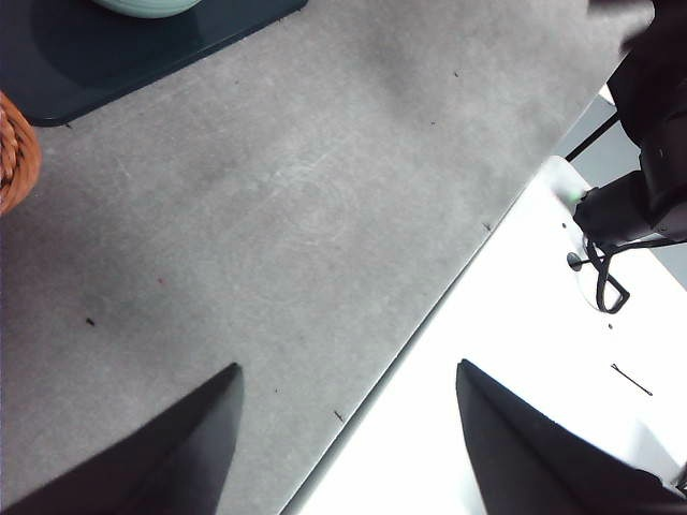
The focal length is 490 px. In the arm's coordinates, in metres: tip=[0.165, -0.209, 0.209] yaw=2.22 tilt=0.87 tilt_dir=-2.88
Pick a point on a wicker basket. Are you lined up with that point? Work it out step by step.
Wicker basket: at (19, 150)
Where the gripper would land, going straight down: (218, 435)
Error right in the image: about -0.115 m
Error up in the image: about 0.113 m
Image right, in the arm's axes = (cos(yaw), sin(yaw)) = (cos(2.22), sin(2.22)) = (-0.605, 0.797)
Image up, in the arm's axes = (-sin(yaw), cos(yaw)) = (-0.797, -0.605)
Move = error right * image right + error up * image up = -0.115 * (-0.605, 0.797) + 0.113 * (-0.797, -0.605) = (-0.020, -0.160) m
Target = tip + move = (0.165, -0.209) + (-0.020, -0.160) = (0.145, -0.369) m
Length of the move = sqrt((-0.020)^2 + (-0.160)^2) = 0.161 m
Lined up (within 0.02 m)? 0.161 >= 0.02, so no
